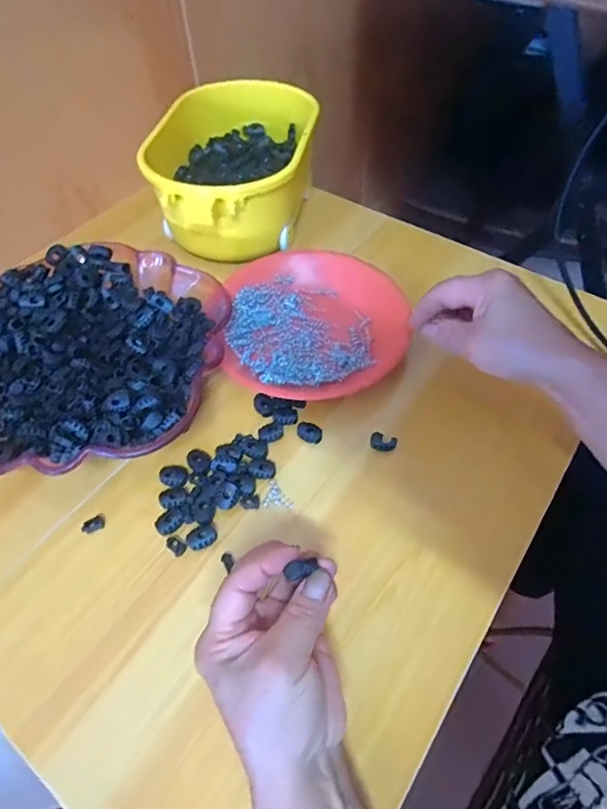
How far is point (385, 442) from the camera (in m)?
0.408
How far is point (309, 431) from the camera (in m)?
0.416
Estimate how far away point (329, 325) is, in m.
0.464
